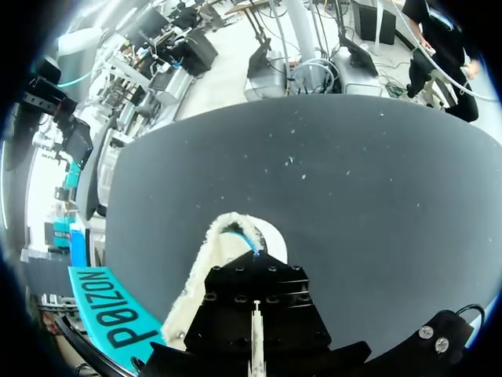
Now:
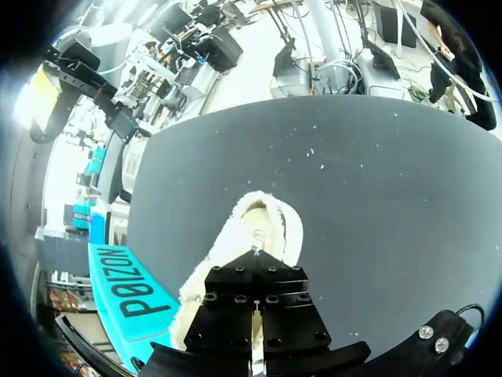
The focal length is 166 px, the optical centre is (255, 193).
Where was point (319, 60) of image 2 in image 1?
[295, 59]
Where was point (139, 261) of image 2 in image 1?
[120, 283]
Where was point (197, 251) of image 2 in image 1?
[177, 270]
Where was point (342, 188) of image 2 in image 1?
[326, 197]
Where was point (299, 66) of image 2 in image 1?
[274, 66]
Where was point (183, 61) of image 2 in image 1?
[158, 66]
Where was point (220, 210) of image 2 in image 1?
[197, 226]
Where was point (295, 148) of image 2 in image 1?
[272, 156]
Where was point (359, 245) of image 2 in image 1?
[348, 256]
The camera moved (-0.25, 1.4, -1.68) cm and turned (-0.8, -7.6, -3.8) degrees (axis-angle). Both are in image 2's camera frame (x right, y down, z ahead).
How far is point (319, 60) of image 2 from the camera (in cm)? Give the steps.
Match in image 1: (295, 59)
Lens distortion: too large to triangulate
Depth by eye: about 82.7 cm
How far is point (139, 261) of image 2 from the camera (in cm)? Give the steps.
Match in image 1: (120, 283)
Lens distortion: too large to triangulate
Depth by eye: about 36.1 cm
